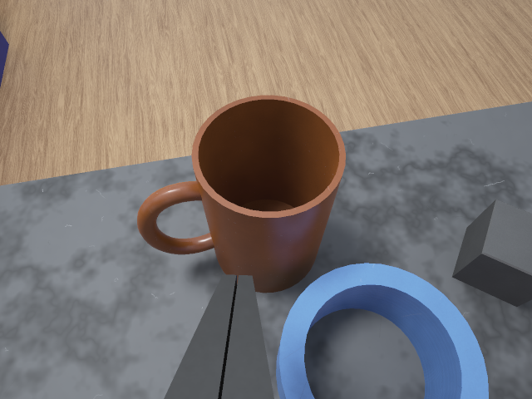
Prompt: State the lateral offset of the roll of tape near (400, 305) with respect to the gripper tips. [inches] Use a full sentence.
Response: The lateral shift required before the jaws line up with the roll of tape near (400, 305) is 3.4 in right.

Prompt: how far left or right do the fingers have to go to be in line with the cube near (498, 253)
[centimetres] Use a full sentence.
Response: Seen from the wrist camera, the cube near (498, 253) is offset from the fingertips by 14.3 cm right.

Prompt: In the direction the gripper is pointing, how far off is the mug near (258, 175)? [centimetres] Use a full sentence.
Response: The mug near (258, 175) lies ahead of the gripper tips, along the gripper axis, by 12.8 cm.

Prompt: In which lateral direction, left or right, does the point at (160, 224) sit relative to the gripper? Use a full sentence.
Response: To reach the point at (160, 224), the hand has to go left.

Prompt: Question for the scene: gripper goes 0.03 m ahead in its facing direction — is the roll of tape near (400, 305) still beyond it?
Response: Yes.

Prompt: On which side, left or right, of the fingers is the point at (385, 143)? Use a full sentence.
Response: The point at (385, 143) lies to the gripper's right.

